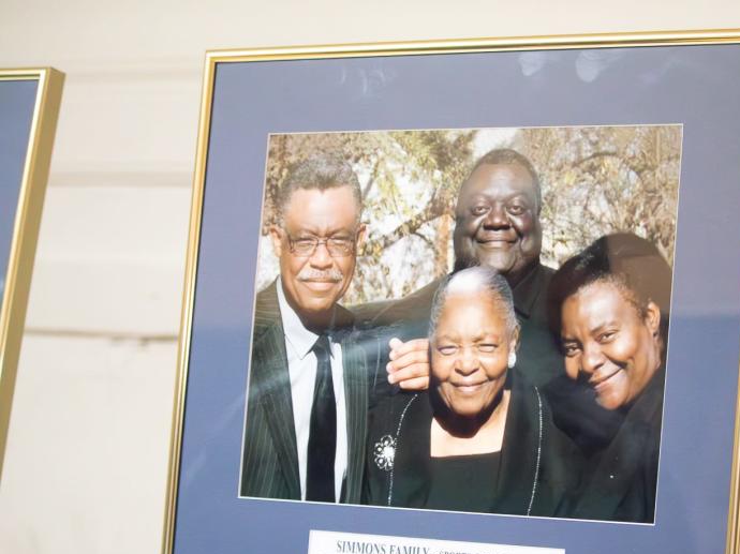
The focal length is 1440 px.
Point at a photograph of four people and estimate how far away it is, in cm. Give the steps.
Pixel: (464, 322)
Edges: (252, 376), (670, 267)
Size in the image = √((670 - 252)² + (376 - 267)²) = 432 px
Real size ≈ 23.5 cm
Distance = focal length · real size / size in the image = 1440 · 23.5 / 432 = 78.3 cm
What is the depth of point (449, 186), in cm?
79.8
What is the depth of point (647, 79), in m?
0.78
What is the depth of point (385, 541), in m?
0.78
